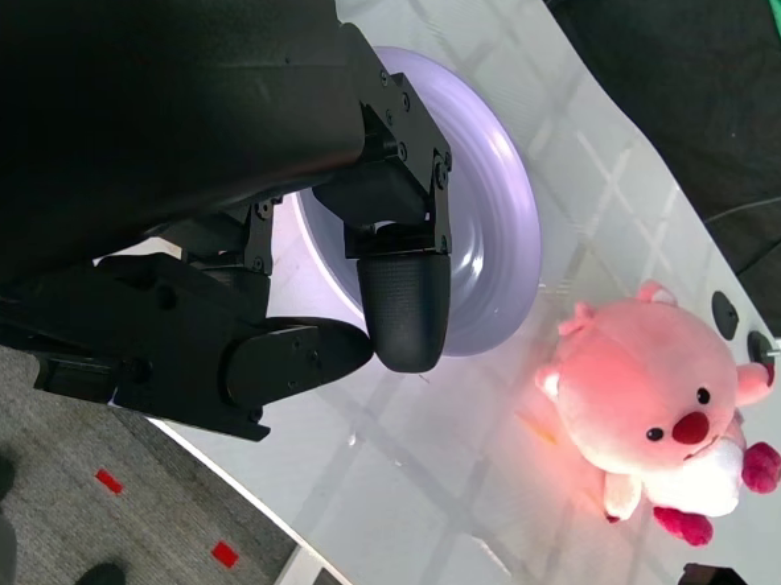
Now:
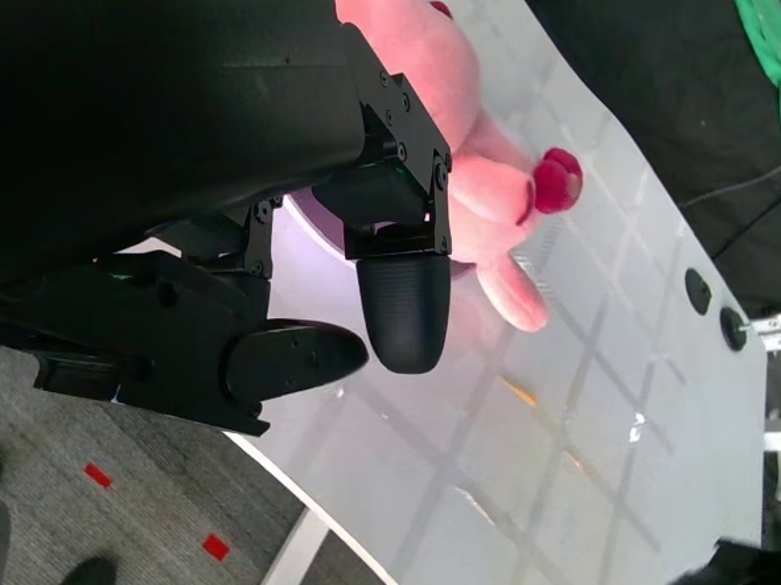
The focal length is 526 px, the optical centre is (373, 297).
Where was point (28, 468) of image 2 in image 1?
[40, 473]
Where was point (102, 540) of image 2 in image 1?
[112, 546]
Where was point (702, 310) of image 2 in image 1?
[729, 336]
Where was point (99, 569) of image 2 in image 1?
[109, 575]
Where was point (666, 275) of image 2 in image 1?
[692, 299]
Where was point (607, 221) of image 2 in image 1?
[632, 245]
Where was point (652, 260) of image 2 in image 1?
[677, 285]
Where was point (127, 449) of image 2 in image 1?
[138, 455]
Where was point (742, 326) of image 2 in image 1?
[770, 351]
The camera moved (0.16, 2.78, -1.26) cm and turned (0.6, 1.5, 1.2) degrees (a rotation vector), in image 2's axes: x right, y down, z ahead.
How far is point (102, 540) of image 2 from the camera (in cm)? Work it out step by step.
Same point in image 1: (112, 546)
Lens distortion: small
Corrected for the turn = (112, 546) rotated by (-0.6, -1.5, -1.2) degrees = (99, 562)
Disparity in y = 562 - 540 = 22 px
Pixels from centre = 562 - 297 = 265 px
Depth = (focal length · move down - pixels from centre · move ahead) / disparity = (526 · 2.78 - 265 · (-1.26)) / 22 = (1462.28 - (-333.9)) / 22 = 1796.18 / 22 = 81.6 cm
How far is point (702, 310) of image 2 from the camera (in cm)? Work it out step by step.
Same point in image 1: (729, 336)
Lens distortion: small
Corrected for the turn = (729, 336) rotated by (-0.6, -1.5, -1.2) degrees = (710, 334)
Disparity in y = 334 - 310 = 24 px
Pixels from centre = 334 - 297 = 37 px
Depth = (focal length · move down - pixels from centre · move ahead) / disparity = (526 · 2.78 - 37 · (-1.26)) / 24 = (1462.28 - (-46.62)) / 24 = 1508.9 / 24 = 62.9 cm
